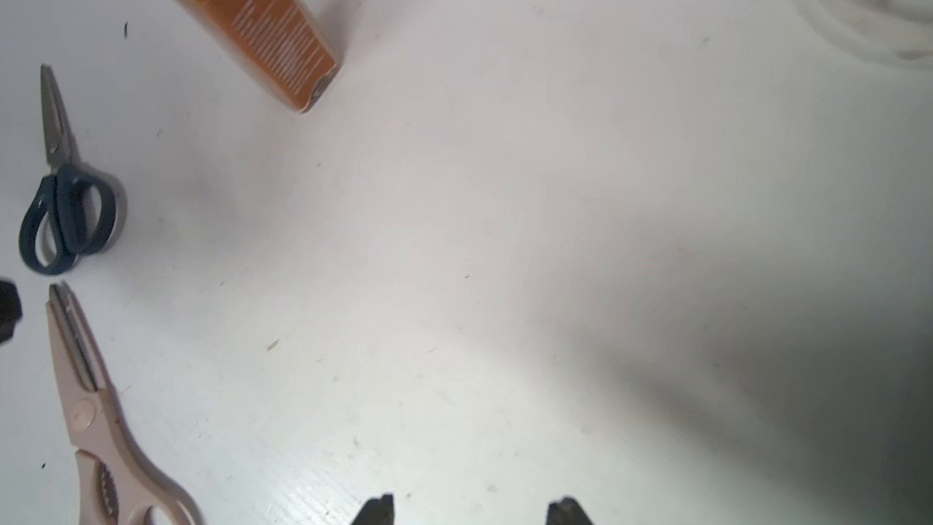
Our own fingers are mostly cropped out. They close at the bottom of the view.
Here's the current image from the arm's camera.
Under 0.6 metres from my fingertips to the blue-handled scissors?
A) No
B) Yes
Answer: B
